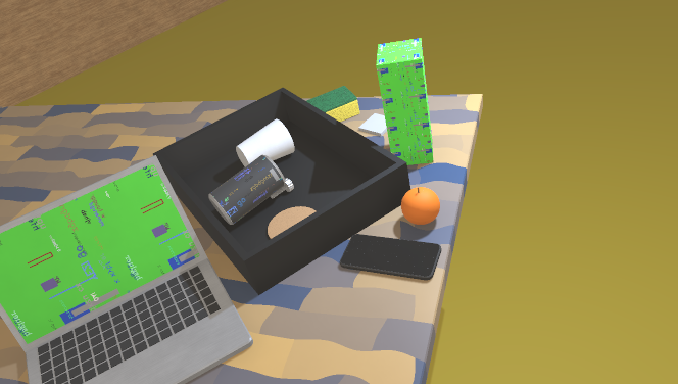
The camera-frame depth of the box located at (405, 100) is 93.8 centimetres.
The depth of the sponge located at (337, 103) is 116.0 centimetres.
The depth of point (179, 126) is 130.8 centimetres.
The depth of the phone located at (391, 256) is 84.5 centimetres.
